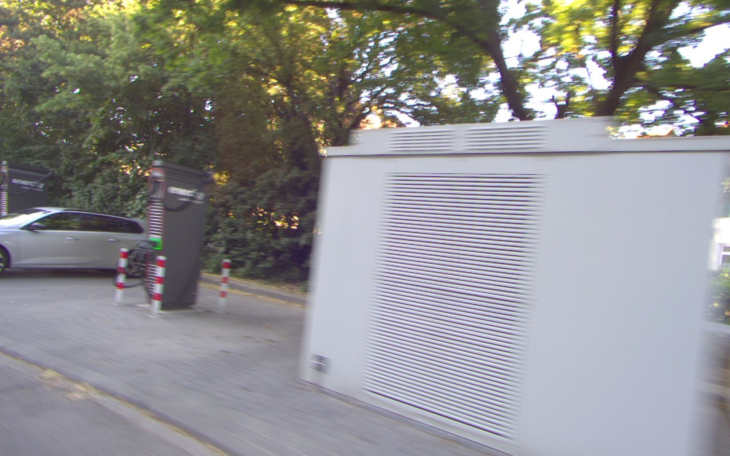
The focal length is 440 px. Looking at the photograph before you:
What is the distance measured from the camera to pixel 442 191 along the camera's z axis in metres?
3.72

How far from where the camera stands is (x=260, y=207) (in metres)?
12.0

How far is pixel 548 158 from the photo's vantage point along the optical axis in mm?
3253

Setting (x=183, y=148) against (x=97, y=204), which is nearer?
(x=183, y=148)

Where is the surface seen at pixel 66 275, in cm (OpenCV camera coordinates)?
(-692, 108, 1060)

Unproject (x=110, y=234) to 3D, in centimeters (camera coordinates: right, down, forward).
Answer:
(-584, 16, 1050)

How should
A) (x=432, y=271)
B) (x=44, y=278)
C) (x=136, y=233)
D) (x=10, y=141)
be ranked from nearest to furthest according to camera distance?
(x=432, y=271), (x=44, y=278), (x=136, y=233), (x=10, y=141)

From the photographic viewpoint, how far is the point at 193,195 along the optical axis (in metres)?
7.63

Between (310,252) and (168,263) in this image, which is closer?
(168,263)

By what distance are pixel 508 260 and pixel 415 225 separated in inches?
34.6

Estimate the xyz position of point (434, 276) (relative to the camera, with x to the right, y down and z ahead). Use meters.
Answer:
(0.60, 0.39, 3.68)

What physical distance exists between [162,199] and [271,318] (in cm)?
260

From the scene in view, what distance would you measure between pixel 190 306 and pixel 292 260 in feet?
17.8

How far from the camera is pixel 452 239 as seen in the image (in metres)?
3.63

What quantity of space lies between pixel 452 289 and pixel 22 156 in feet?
73.0

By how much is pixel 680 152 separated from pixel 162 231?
696cm

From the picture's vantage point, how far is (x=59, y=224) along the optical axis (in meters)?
10.7

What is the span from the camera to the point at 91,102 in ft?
41.4

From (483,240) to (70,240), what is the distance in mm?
9544

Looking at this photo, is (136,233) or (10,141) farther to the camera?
(10,141)

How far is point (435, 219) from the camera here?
3.71m

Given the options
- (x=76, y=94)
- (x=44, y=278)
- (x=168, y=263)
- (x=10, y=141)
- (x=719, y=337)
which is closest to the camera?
(x=719, y=337)

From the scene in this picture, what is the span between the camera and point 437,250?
3.72 m
